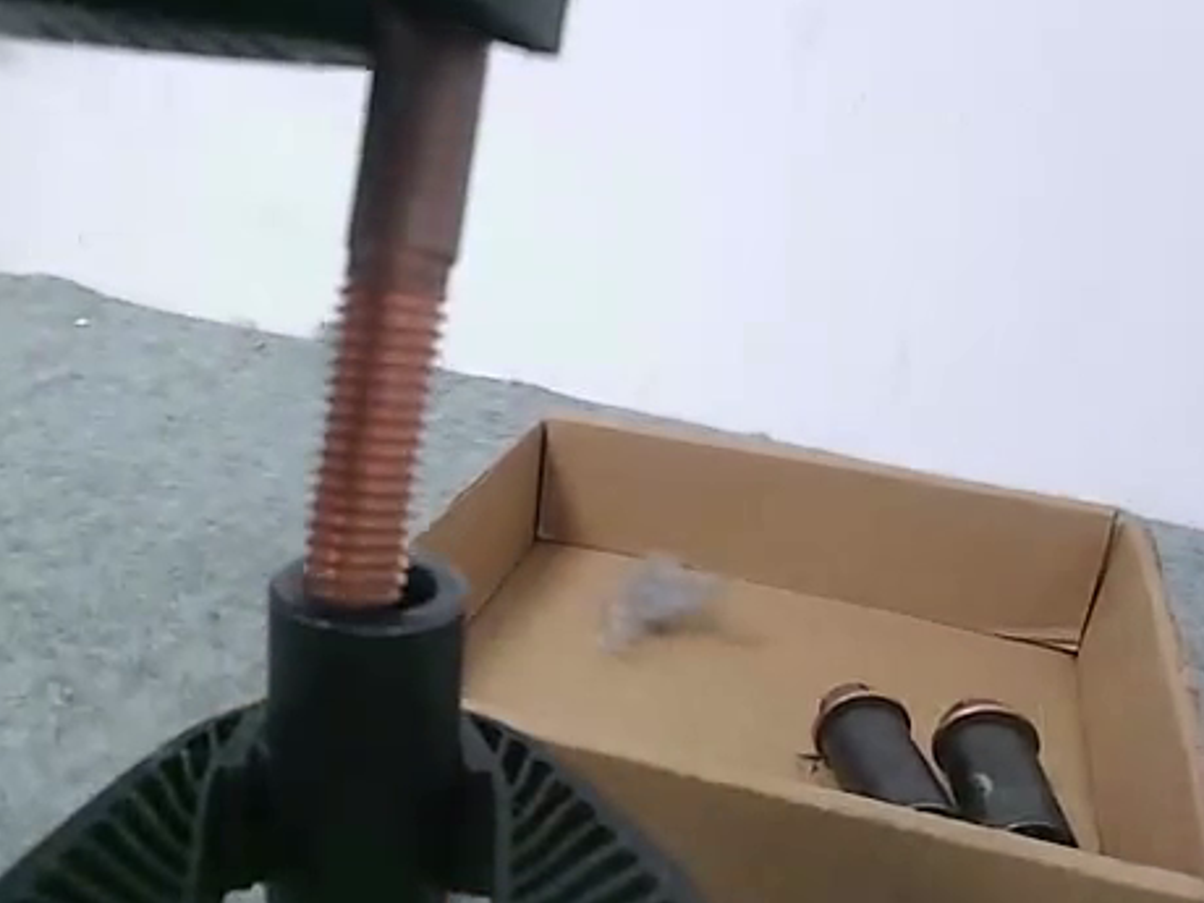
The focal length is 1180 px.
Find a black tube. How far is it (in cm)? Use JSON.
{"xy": [365, 684], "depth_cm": 10.3}
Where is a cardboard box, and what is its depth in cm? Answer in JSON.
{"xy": [935, 592], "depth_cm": 32.1}
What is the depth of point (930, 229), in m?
0.411
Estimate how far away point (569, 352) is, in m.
0.511
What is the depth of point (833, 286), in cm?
43.6
